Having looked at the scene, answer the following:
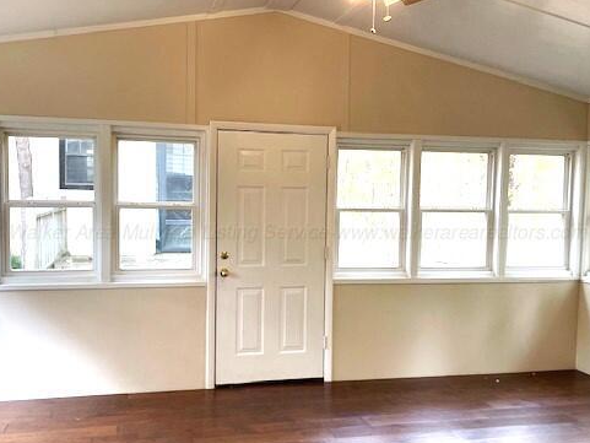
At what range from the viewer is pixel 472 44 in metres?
3.81

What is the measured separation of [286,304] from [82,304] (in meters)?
1.51

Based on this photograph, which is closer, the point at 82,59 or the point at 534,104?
the point at 82,59

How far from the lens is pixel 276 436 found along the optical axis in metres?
3.01

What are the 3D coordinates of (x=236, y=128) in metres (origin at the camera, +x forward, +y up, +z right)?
(3.71, 0.69, -0.44)

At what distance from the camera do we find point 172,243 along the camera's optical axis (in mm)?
3779

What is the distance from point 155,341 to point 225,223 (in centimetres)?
102

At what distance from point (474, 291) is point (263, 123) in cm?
224

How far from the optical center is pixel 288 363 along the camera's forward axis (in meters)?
3.92

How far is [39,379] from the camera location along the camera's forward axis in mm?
3428

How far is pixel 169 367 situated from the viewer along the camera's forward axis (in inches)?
145

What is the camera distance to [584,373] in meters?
4.42

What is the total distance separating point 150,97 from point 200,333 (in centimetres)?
177

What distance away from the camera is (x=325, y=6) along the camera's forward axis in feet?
11.9

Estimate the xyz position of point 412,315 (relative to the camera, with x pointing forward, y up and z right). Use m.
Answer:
(4.17, -0.78, 0.96)

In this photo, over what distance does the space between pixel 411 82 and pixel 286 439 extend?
2819 millimetres

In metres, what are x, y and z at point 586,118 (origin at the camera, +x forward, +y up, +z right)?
(4.46, 0.88, 2.48)

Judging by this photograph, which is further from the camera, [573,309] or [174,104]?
[573,309]

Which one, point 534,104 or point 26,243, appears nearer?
point 26,243

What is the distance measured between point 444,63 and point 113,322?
3264mm

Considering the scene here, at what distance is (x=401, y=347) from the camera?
416 cm
